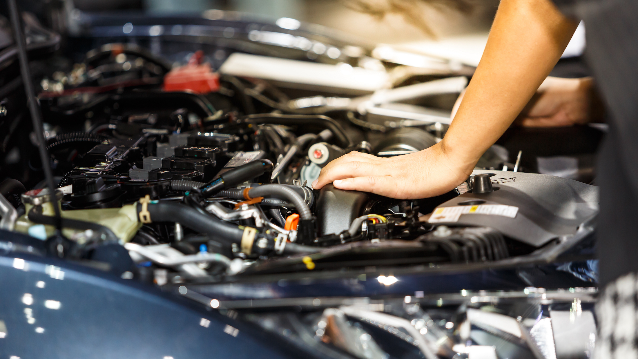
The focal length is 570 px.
(1) camera to the black rubber hose at (304, 121) distance pls
A. 47cm
B. 25cm
C. 89cm
D. 13cm
Solution: C
